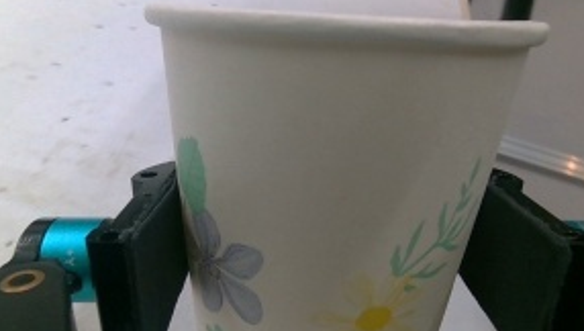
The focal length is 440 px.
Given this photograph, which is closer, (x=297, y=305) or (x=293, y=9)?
(x=297, y=305)

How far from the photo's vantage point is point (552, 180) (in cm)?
107.2

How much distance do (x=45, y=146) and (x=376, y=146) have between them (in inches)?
7.09

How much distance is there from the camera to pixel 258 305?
0.076m

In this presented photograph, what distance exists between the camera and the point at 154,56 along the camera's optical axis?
25.0cm

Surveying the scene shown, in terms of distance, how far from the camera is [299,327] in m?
0.075

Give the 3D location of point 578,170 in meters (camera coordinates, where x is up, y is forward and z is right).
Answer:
(-0.014, 1.109, 0.711)

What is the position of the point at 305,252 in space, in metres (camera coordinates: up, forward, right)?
(-0.014, 0.069, 0.002)

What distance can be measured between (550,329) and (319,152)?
4.9 centimetres

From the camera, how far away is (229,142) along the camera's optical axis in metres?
0.065

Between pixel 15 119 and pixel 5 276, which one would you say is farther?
pixel 15 119

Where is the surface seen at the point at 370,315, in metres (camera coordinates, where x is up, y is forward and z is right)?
(-0.025, 0.074, 0.013)

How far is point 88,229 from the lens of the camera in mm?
78

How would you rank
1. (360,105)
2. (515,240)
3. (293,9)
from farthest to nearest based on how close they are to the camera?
(293,9) → (515,240) → (360,105)

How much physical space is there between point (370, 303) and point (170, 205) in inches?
1.61

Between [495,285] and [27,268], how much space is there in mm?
83

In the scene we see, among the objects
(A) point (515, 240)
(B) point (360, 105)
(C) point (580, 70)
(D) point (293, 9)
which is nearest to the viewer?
(B) point (360, 105)

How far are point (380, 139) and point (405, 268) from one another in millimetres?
24

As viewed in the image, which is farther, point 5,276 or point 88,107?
point 88,107

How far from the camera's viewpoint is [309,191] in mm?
64

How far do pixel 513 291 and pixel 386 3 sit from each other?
0.297m

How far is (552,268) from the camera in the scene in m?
0.070

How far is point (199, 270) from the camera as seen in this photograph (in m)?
0.085
